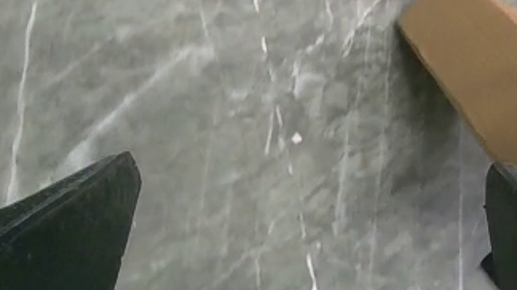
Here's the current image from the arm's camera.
the cardboard box @ 503,82 left/right of gripper:
right
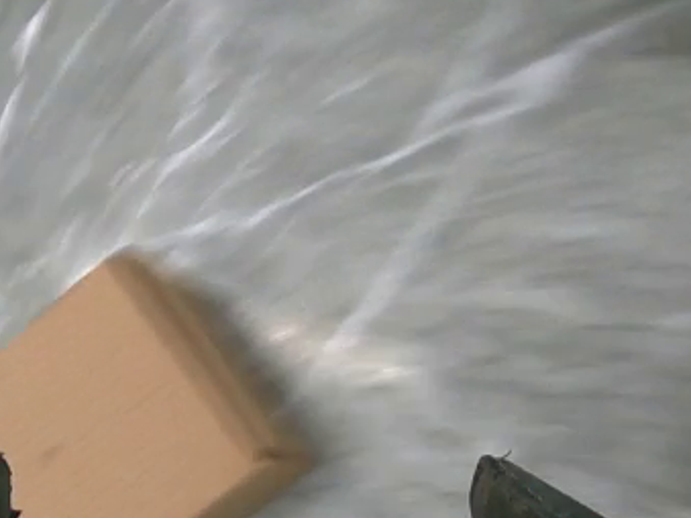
the cardboard box @ 141,447 left/right of gripper:
left
